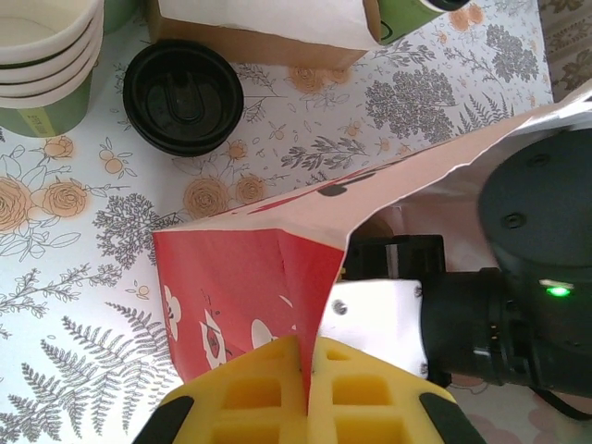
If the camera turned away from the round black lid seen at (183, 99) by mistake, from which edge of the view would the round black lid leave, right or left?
Left

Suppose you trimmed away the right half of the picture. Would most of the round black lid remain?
Yes

